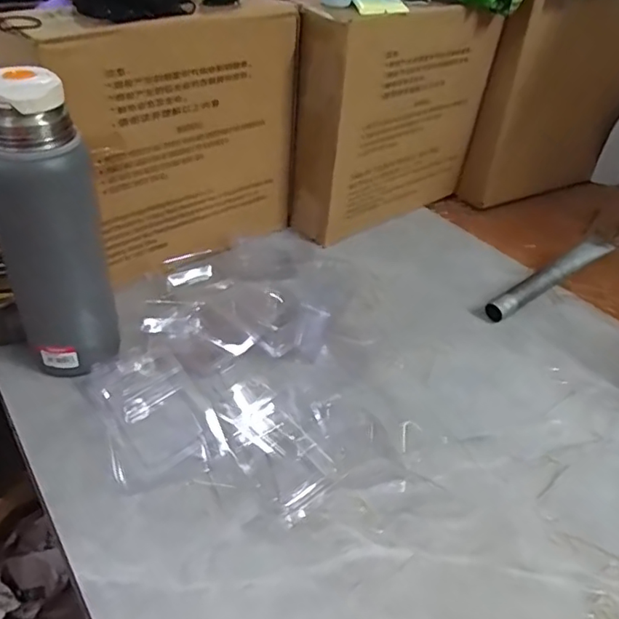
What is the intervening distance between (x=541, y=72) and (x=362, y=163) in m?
0.30

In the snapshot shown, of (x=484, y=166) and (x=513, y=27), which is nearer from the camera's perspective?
(x=513, y=27)

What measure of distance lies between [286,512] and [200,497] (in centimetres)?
6.8

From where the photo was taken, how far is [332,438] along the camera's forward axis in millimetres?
483

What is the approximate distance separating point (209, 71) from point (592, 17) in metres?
0.53

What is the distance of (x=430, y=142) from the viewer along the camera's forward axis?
762mm

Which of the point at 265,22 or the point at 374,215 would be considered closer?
the point at 265,22

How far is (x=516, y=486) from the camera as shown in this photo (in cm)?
46.9

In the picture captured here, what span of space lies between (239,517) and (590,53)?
780 mm

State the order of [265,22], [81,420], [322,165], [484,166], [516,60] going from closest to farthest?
[81,420] < [265,22] < [322,165] < [516,60] < [484,166]

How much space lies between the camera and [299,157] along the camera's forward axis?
0.69m

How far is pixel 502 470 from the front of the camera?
1.580ft

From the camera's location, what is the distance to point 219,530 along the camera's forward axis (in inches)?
16.43

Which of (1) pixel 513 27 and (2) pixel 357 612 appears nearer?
(2) pixel 357 612

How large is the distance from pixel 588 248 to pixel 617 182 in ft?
1.18

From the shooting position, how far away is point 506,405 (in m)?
0.54

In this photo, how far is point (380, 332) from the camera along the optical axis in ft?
1.93

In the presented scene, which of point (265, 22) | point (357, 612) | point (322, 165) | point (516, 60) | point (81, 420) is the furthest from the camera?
point (516, 60)

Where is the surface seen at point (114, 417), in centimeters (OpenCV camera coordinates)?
(-16.8, 9.3, 47.9)

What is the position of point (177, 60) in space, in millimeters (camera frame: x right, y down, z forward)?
(-130, -245, 536)

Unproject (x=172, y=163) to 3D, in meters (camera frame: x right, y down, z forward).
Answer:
(-0.146, -0.156, 0.583)

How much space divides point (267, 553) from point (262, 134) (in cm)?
45.1

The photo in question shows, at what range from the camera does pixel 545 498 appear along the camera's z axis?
0.46 metres
